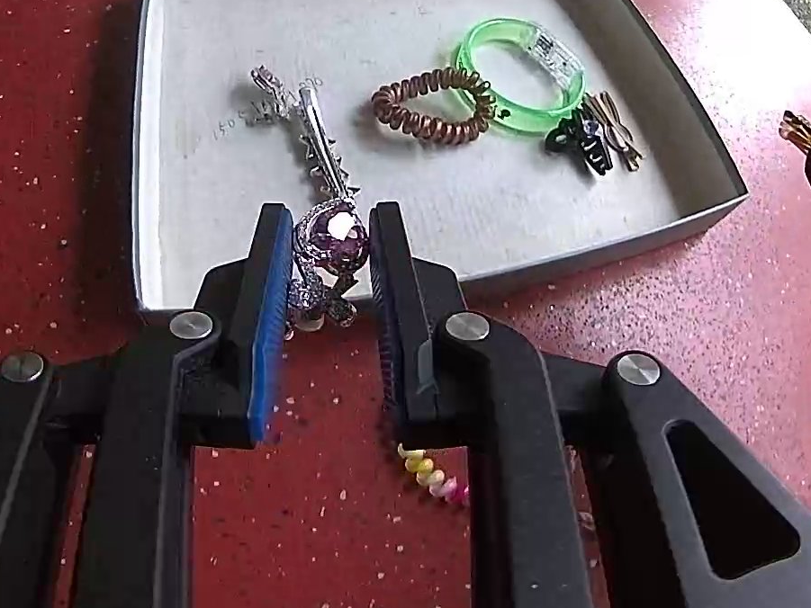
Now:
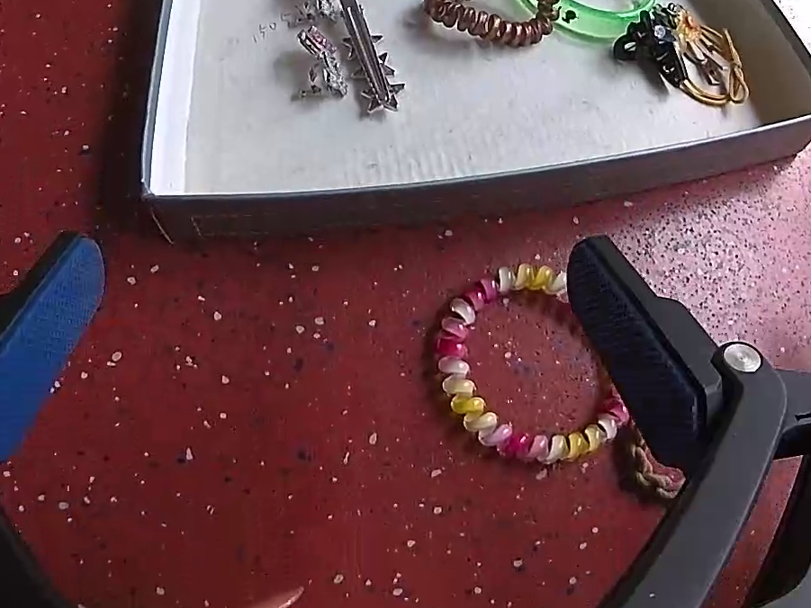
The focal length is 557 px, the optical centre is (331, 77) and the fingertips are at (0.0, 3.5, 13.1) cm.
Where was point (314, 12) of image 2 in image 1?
[271, 112]
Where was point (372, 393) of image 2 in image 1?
[339, 458]
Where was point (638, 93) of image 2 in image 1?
[566, 182]
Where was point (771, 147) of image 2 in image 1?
[683, 232]
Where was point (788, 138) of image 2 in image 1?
[699, 224]
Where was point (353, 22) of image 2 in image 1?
[309, 125]
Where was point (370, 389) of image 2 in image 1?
[338, 456]
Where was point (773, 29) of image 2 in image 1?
[692, 118]
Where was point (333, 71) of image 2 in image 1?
[291, 171]
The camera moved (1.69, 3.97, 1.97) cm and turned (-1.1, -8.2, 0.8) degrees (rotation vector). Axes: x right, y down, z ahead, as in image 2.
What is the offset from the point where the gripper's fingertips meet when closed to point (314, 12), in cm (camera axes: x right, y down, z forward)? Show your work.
Match in image 1: (271, 112)
Lens distortion: small
Corrected for the turn = (271, 112) rotated by (1.1, 8.2, -0.8) degrees = (351, 101)
Shift in y = 101 - 12 = 89 px
Pixels from centre = 101 - 77 = 24 px
Depth = (focal length × move down - pixels from centre × move ahead) / shift = (557 × 3.97 - 24 × 1.97) / 89 = (2211.29 - 47.28) / 89 = 2164.01 / 89 = 24.3 cm
Right of the camera = (x - centre x) × depth / focal length = (314 - 331) × 24.3 / 557 = -0.7 cm
Down from the camera = (y - centre y) × depth / focal length = (12 - 77) × 24.3 / 557 = -2.8 cm
Offset = (right, down, depth) - fingertips = (-0.7, -2.8, 24.3) - (0.0, 3.5, 13.1) = (-0.7, -6.3, 11.2) cm
Would closing now pinch that exact spot? no
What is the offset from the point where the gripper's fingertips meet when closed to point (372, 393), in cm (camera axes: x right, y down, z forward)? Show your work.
Match in image 1: (339, 458)
Lens distortion: too large to triangulate
Estimated depth ≈ 15.0 cm
Right of the camera ≈ 1.2 cm
Down from the camera ≈ 9.7 cm
Offset = (right, down, depth) - fingertips = (1.2, 9.7, 15.0) - (0.0, 3.5, 13.1) = (1.2, 6.2, 1.9) cm
Would closing now pinch that exact spot? no
